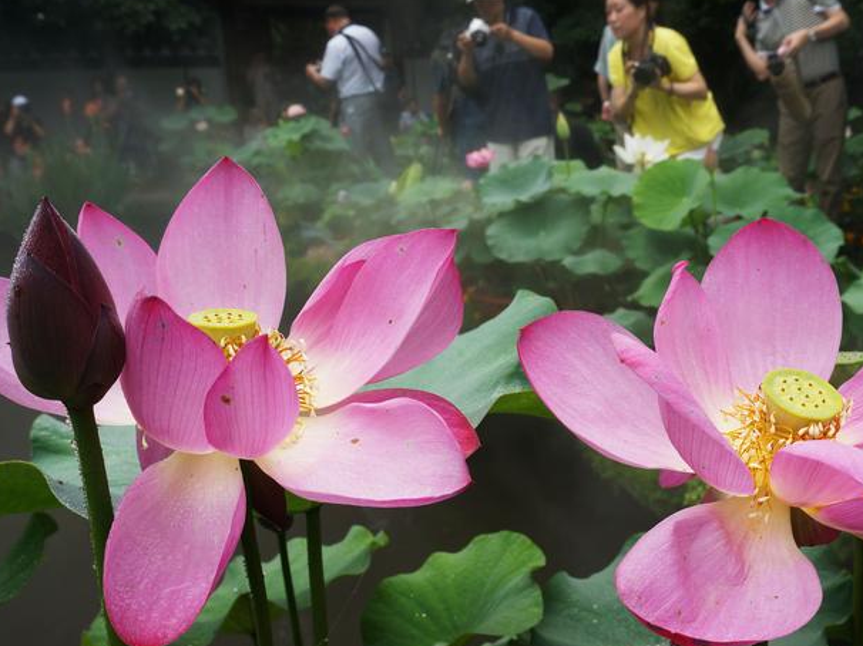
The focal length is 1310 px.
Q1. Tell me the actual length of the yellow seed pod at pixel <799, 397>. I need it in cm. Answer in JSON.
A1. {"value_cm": 3}

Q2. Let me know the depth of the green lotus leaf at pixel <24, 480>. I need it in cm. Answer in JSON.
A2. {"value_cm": 56}

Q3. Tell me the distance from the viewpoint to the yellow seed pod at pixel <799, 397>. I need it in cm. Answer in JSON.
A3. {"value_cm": 52}

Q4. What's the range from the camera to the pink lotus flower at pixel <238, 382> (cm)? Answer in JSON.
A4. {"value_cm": 44}

